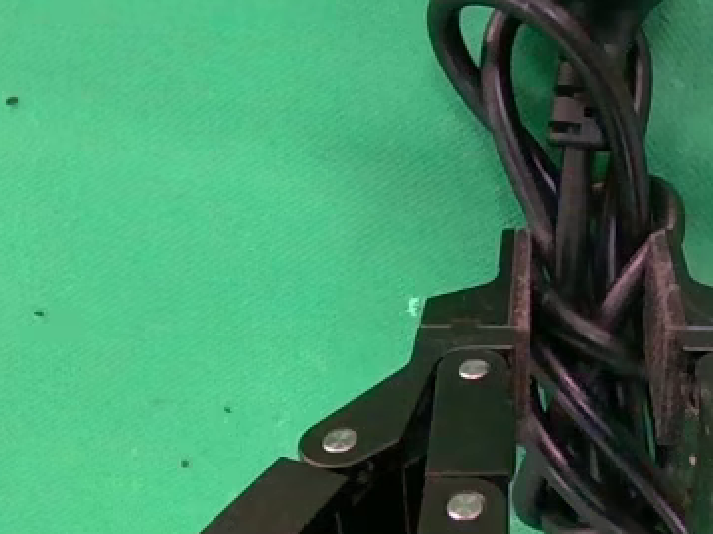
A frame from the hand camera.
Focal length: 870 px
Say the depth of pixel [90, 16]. 8.2 inches
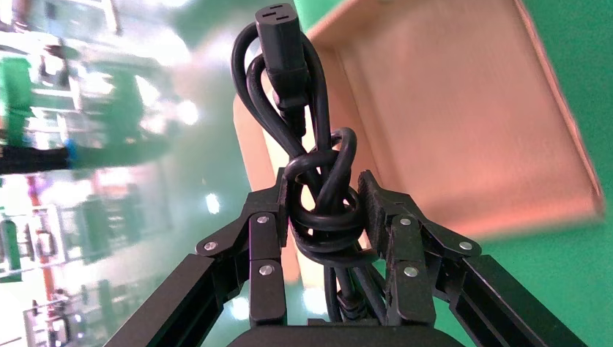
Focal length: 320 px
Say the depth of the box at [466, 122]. 11.7 inches
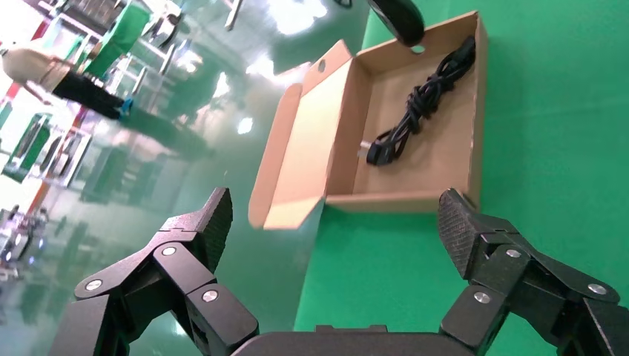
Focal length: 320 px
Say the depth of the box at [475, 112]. 13.0 inches
